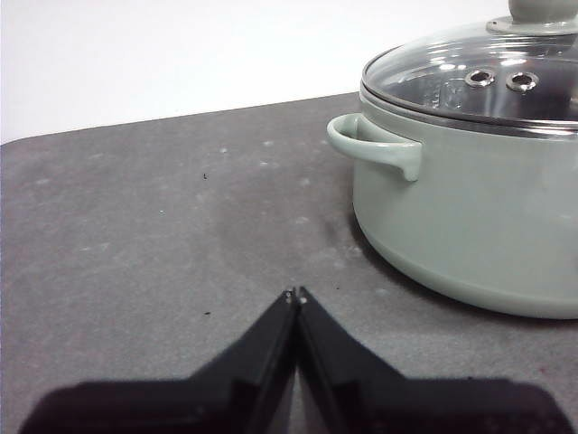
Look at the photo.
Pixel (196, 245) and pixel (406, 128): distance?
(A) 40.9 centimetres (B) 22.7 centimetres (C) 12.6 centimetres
B
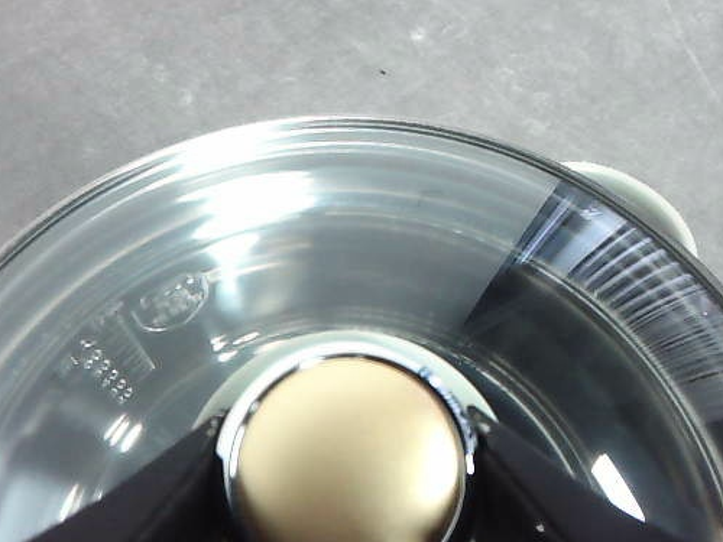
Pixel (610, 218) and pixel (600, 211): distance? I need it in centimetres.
0.3 centimetres
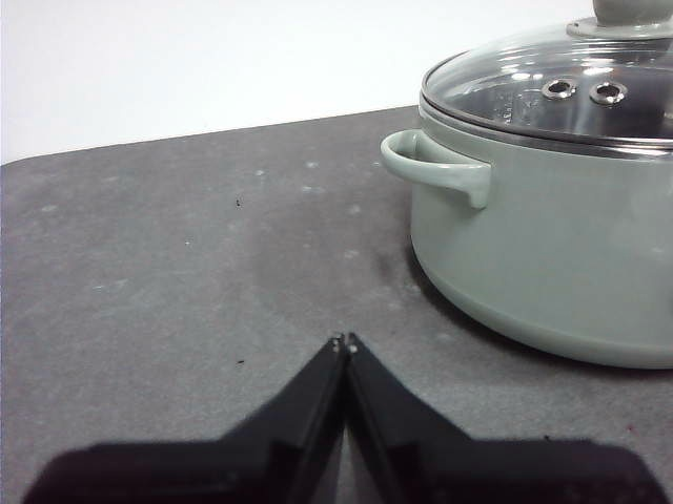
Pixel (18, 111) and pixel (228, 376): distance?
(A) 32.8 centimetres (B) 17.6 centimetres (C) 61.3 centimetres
C
